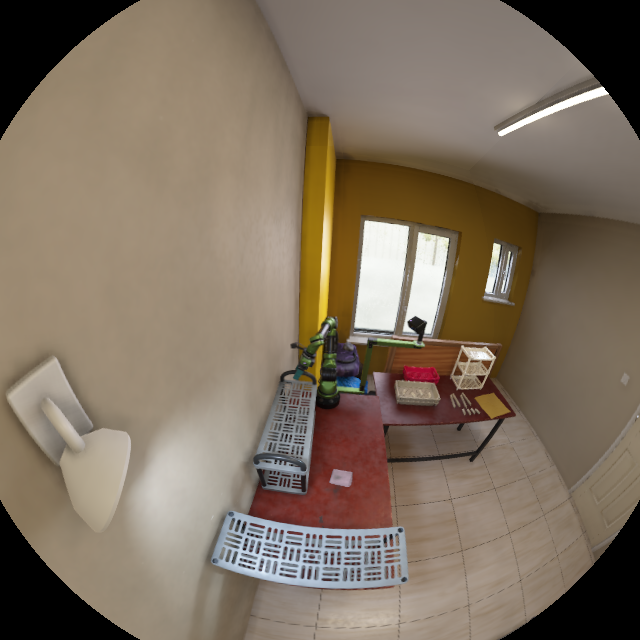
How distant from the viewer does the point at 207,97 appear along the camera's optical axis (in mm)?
239

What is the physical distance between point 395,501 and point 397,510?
0.281 feet

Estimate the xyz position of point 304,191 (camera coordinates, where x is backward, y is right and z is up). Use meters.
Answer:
(-1.247, -0.099, 0.820)

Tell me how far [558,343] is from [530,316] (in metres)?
0.648

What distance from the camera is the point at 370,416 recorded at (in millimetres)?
1248

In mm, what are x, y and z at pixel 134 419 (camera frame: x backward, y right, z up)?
(-227, -281, -151)

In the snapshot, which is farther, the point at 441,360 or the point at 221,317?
the point at 441,360

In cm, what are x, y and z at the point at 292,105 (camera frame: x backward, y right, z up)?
(-71.0, -13.4, 104.4)

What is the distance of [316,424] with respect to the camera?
118.1 cm

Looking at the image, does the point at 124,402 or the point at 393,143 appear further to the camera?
the point at 393,143

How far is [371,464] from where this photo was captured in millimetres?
928

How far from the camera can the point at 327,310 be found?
258.9 centimetres

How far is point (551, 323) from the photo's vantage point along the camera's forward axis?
1.636 meters

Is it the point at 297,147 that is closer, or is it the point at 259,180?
the point at 259,180

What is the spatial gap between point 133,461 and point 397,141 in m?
2.154

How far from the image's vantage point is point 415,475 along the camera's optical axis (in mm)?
1460

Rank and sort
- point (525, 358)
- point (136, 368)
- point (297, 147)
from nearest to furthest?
point (136, 368) → point (297, 147) → point (525, 358)

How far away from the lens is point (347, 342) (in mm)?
2525

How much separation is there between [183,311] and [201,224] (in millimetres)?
177

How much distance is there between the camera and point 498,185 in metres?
1.505

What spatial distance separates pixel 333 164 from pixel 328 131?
63.1 cm

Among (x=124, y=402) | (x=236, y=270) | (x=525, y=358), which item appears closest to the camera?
(x=124, y=402)

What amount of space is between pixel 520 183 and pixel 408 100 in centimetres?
154.1
